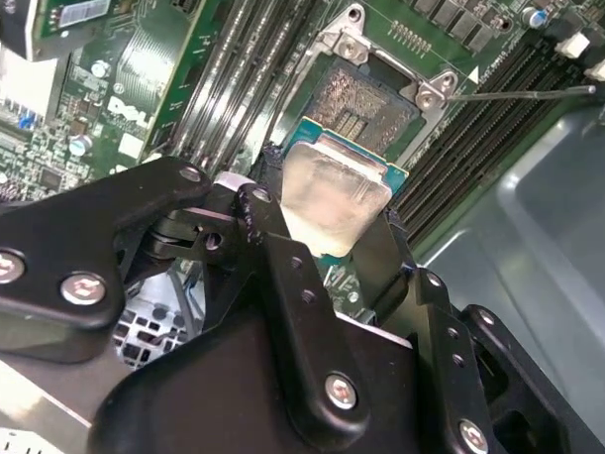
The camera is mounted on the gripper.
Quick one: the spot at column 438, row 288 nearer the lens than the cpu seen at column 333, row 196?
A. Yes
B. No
A
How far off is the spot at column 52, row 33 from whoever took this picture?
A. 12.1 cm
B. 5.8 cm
A
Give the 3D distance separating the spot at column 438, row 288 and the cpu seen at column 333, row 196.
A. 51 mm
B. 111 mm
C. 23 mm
A
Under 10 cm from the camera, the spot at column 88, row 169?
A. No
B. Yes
A
